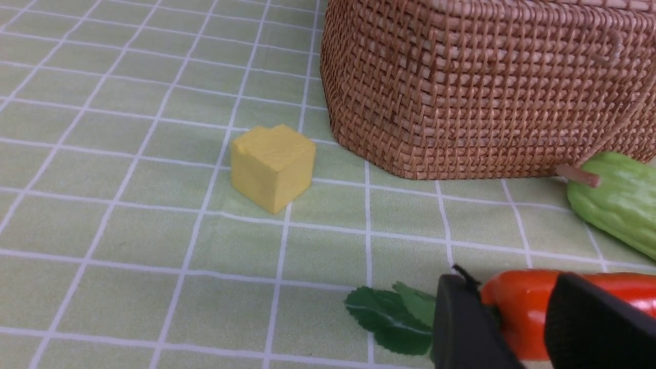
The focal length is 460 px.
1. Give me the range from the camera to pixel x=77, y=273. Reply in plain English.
Approximately 22.2cm.
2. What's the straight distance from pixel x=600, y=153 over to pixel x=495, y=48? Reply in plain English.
About 11.9cm apart.
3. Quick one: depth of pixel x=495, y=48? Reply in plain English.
I'd estimate 24.7cm.
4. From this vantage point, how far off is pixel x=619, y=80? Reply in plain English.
Pixel x=619, y=80 sits about 27.3cm away.
